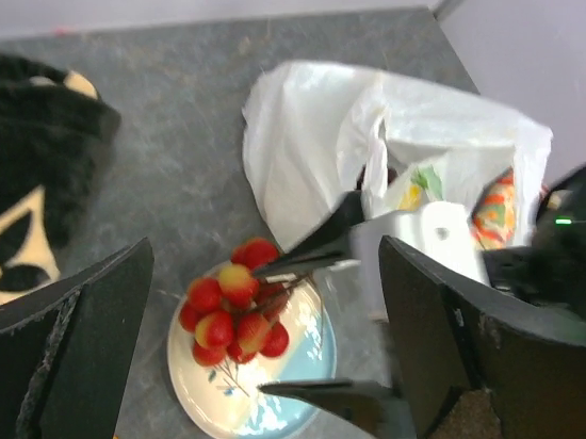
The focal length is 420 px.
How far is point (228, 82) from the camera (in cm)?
63.3
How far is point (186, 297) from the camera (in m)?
0.442
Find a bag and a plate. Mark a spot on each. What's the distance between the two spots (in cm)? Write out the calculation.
Bag: at (316, 141), depth: about 48.2 cm
Plate: at (242, 407), depth: about 46.5 cm
Offset across the image: about 31.2 cm
Depth offset = 48.2 - 46.5 = 1.7 cm
Straight-line distance = sqrt(offset across the image^2 + depth offset^2) = sqrt(31.2^2 + 1.7^2) = 31.2 cm
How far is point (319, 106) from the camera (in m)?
0.504
